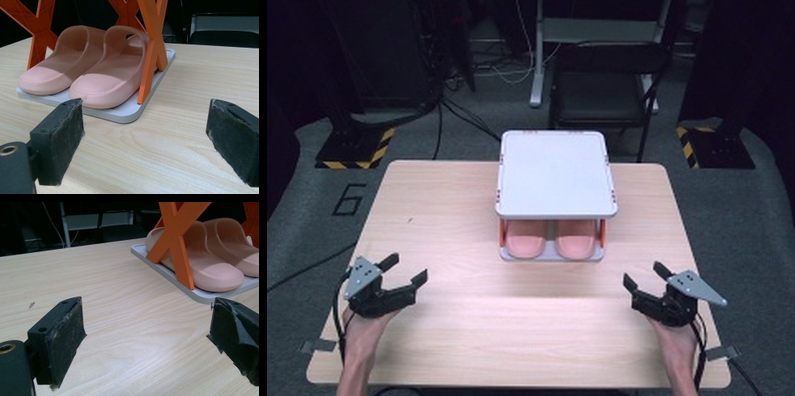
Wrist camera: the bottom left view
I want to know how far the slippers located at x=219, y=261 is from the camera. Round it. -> 12 in
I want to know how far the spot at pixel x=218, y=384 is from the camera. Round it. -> 7 in
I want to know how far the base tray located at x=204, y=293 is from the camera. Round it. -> 11 in
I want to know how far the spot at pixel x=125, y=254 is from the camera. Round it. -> 17 in
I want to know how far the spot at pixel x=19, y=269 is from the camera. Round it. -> 14 in
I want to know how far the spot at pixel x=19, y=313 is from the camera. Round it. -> 10 in
